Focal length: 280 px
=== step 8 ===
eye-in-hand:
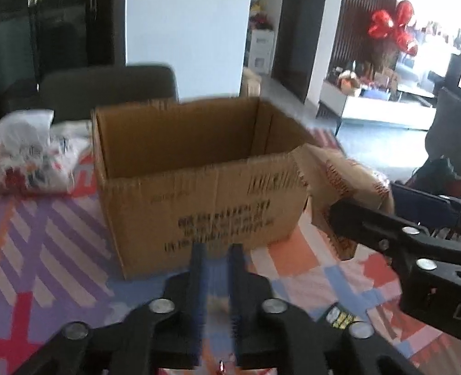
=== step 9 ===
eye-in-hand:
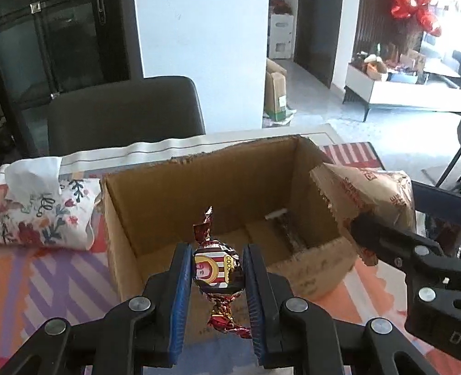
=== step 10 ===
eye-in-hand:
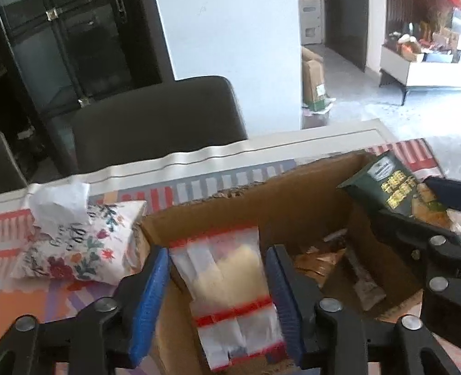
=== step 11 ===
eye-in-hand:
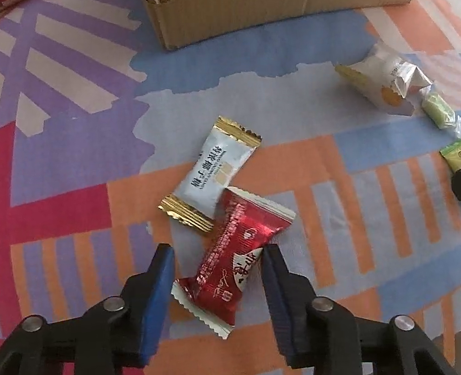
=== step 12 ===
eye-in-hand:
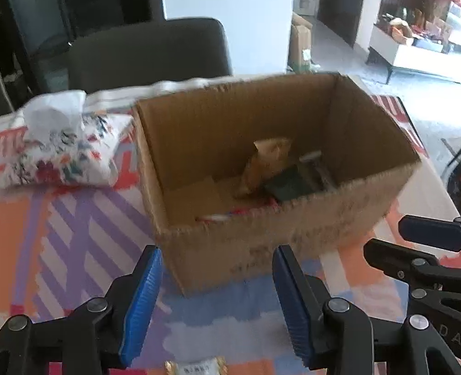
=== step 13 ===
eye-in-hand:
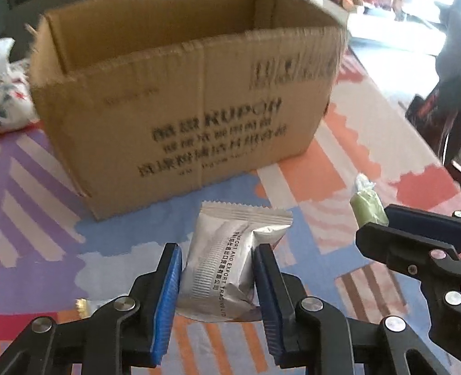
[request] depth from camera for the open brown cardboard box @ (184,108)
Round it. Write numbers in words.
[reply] Seventeen centimetres.
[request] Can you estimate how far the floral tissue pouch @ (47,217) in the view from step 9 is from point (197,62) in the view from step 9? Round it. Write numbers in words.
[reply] One hundred eight centimetres.
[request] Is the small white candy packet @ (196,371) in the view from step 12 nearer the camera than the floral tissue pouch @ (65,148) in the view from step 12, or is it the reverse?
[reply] The small white candy packet.
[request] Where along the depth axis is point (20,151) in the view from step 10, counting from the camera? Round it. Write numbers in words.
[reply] One hundred seventy-seven centimetres.
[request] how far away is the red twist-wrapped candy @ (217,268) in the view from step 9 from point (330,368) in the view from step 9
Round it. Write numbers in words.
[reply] Seven centimetres.
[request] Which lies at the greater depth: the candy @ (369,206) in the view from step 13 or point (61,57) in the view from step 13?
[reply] Point (61,57) in the view from step 13.
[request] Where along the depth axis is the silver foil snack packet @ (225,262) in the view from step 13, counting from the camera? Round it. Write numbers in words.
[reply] Eleven centimetres.
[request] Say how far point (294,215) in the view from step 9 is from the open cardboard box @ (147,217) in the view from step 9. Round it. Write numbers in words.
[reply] Twenty centimetres.
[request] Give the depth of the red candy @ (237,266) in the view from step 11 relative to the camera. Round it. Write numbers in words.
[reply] Eleven centimetres.
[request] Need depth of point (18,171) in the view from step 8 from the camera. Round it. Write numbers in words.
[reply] Thirty-five centimetres.
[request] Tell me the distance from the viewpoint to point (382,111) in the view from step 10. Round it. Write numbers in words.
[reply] One hundred eighty-seven centimetres.
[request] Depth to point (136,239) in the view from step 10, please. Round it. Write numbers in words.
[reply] Twenty-one centimetres.
